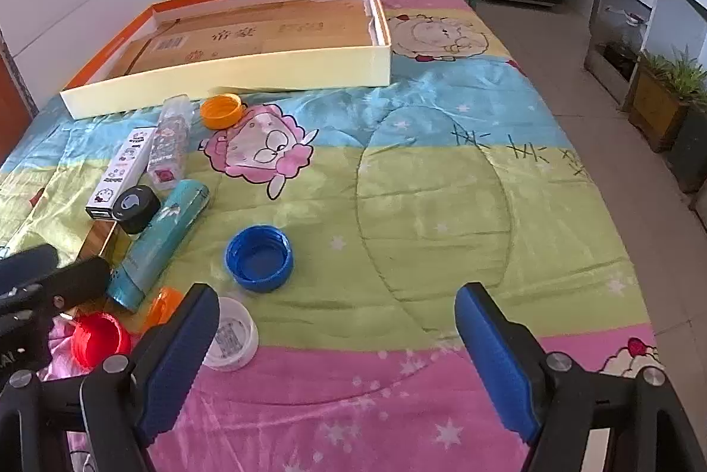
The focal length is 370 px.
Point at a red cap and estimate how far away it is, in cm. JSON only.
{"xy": [99, 335], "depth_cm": 13.9}
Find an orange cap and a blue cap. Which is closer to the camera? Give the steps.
Orange cap: pixel (222, 110), depth: about 25.2 cm
Blue cap: pixel (258, 258), depth: about 16.9 cm
Comparison: 16.9 < 25.2
Closer: blue cap
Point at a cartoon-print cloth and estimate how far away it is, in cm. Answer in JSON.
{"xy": [360, 427], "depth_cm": 11.5}
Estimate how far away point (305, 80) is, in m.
0.265
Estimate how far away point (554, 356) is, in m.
0.070
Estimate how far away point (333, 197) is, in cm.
19.5
